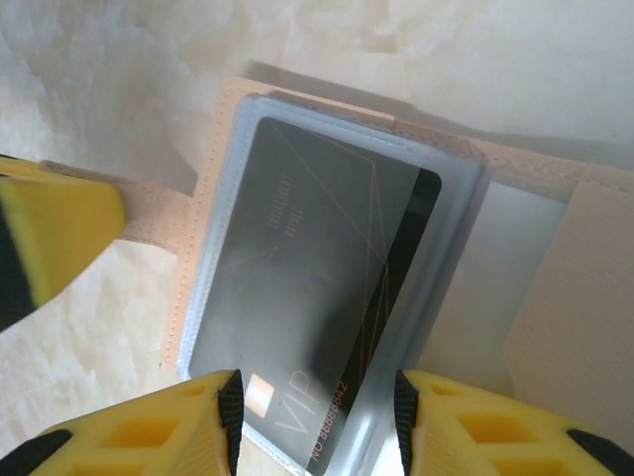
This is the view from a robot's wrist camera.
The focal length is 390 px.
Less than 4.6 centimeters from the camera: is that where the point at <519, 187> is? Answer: no
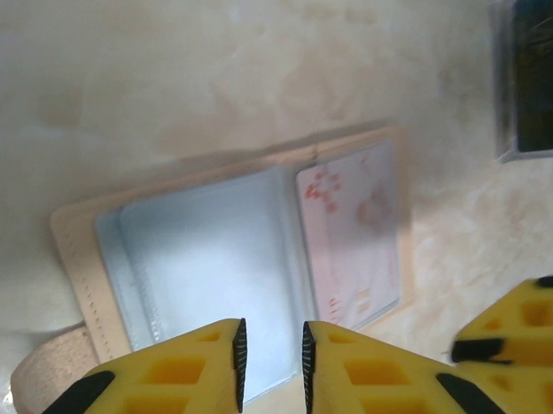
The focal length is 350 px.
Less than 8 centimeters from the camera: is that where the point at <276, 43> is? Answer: no
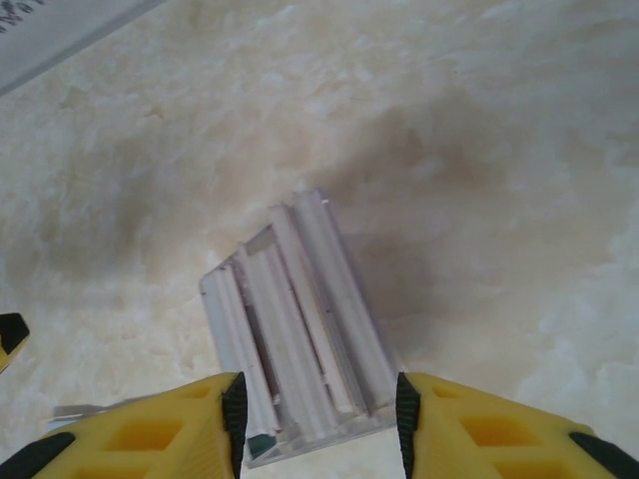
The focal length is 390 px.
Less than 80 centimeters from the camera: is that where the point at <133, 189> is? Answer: yes
